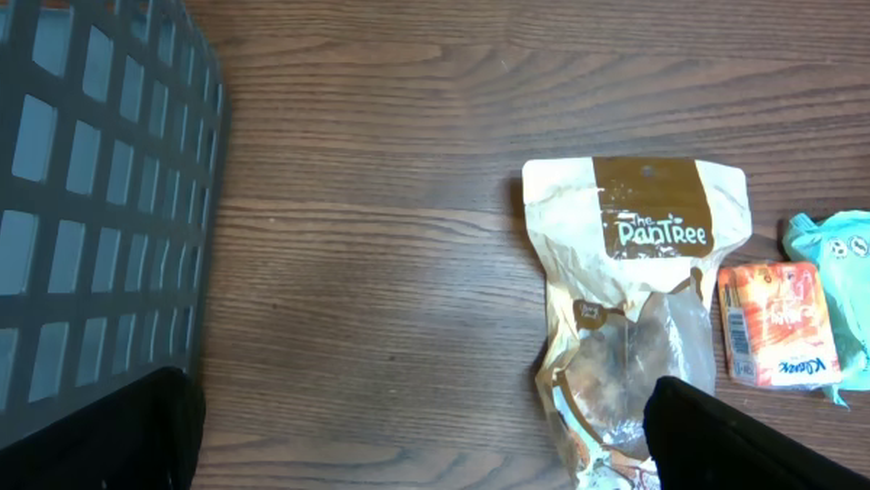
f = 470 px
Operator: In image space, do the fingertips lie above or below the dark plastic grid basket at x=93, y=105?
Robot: Below
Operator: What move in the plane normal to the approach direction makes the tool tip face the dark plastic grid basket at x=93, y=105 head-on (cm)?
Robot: 12.2 cm to the left; 3.7 cm up
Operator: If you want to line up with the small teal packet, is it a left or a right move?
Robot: Right
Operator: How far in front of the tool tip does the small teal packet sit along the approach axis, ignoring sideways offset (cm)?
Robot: ~19.5 cm
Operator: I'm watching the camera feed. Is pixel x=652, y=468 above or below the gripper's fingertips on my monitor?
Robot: Below
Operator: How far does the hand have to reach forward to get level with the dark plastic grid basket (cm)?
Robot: ~10.7 cm
